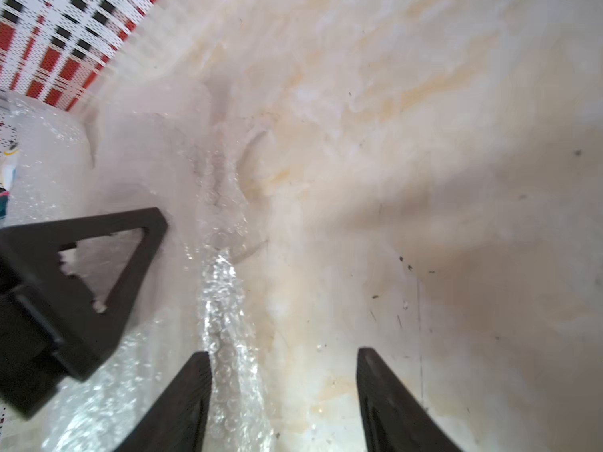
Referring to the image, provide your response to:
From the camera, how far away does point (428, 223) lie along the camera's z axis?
0.141m

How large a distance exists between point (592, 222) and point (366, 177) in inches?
3.63

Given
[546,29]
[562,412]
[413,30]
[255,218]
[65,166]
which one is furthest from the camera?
[65,166]

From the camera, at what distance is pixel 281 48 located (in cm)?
22.3

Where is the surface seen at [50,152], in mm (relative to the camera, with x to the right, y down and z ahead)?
(-374, -102, 367)

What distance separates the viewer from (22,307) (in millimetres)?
105

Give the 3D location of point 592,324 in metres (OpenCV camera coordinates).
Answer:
(0.104, 0.033, 0.106)

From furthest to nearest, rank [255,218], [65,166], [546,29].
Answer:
[65,166] → [255,218] → [546,29]

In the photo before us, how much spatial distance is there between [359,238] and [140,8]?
58.6cm

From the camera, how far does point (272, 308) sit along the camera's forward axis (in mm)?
182

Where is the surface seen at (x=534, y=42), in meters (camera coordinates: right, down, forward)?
(0.106, -0.079, 0.131)

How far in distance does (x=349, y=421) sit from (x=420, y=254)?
0.088 metres

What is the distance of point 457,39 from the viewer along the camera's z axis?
0.149m

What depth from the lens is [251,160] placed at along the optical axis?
0.717 ft

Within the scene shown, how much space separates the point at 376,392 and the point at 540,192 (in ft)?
0.341

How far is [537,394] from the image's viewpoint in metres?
0.110

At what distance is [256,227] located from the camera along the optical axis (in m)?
0.203

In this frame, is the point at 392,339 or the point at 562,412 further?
the point at 392,339

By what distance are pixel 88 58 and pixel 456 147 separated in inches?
28.55

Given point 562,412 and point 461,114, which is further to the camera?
point 461,114

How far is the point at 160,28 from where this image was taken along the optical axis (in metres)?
0.390

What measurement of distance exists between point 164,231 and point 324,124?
12.8 cm
